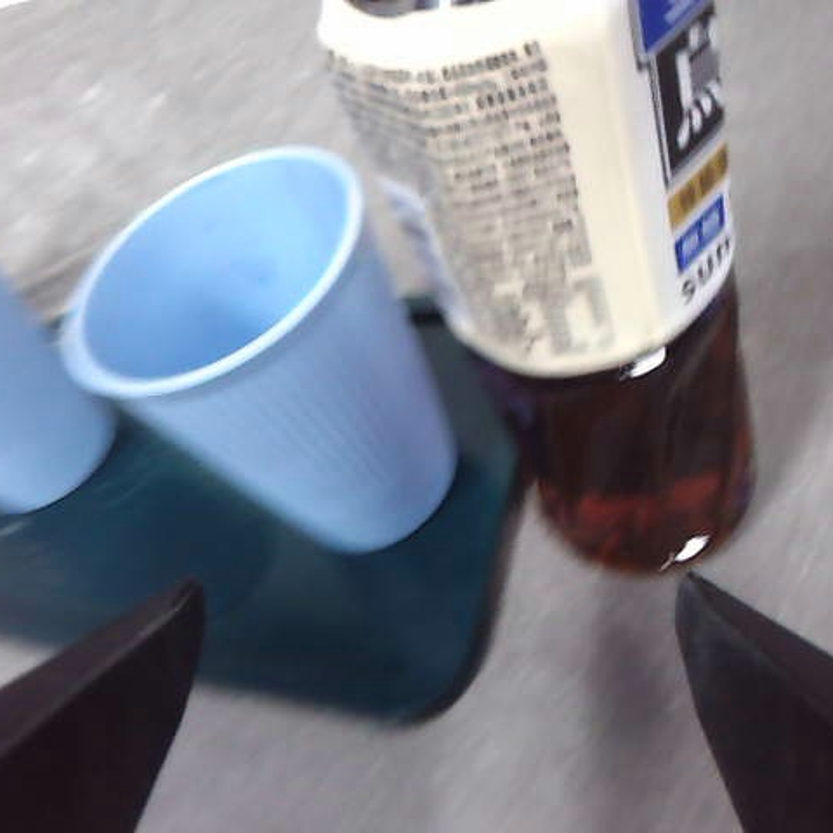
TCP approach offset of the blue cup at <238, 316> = 14.4cm.
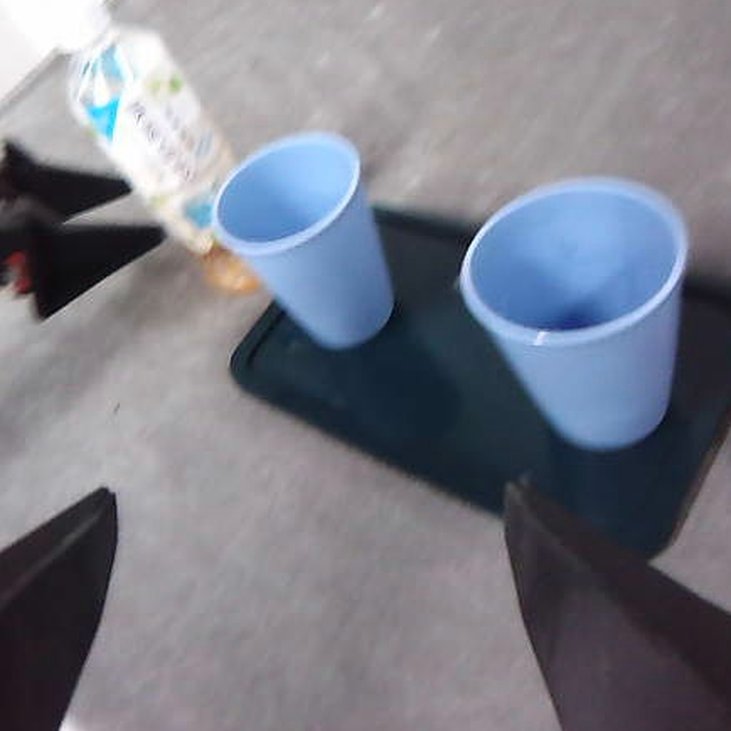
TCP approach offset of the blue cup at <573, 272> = 23.5cm.
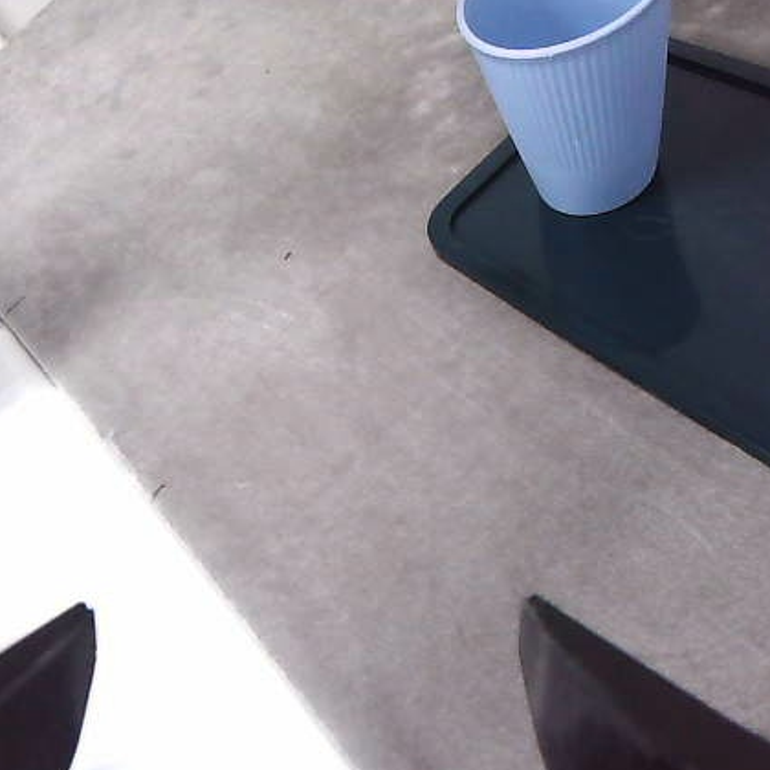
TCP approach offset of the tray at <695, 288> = 25.2cm.
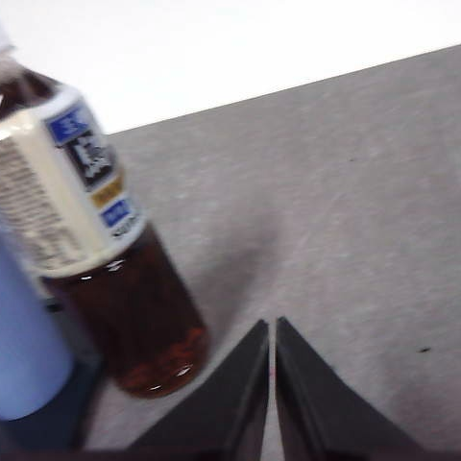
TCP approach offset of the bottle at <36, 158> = 6.8cm.
